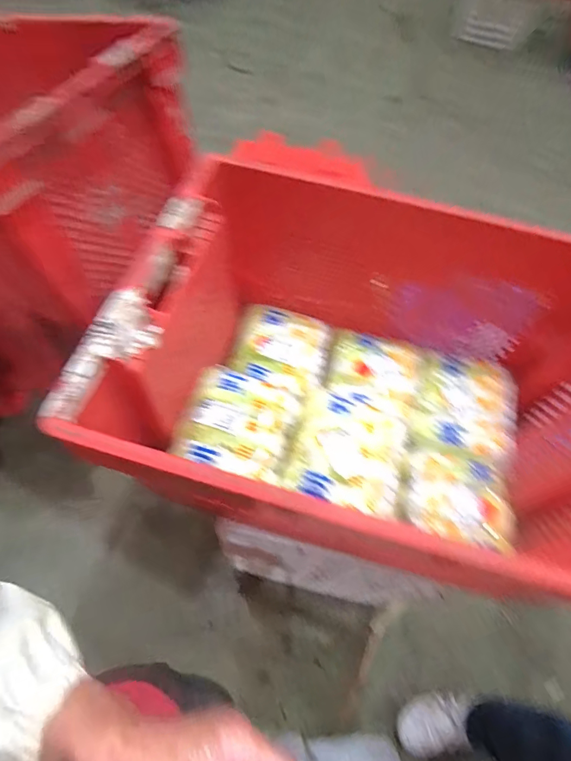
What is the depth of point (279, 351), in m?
0.69
